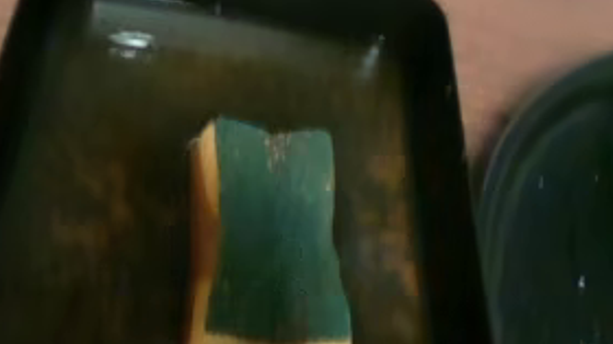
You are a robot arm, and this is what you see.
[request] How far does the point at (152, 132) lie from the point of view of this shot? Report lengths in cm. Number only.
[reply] 29.8
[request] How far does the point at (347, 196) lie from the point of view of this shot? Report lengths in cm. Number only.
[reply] 30.7
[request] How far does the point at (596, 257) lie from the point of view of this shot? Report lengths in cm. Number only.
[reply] 32.4
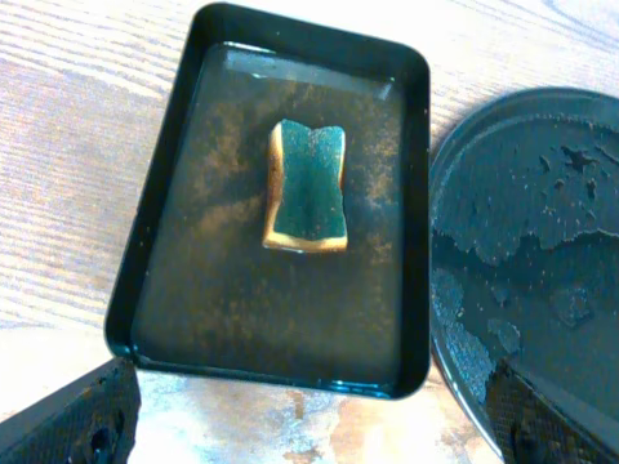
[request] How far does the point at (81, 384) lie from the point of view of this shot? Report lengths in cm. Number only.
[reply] 7.8
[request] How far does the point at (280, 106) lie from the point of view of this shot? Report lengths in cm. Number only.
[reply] 33.5
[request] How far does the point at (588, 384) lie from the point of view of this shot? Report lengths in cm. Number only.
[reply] 29.9
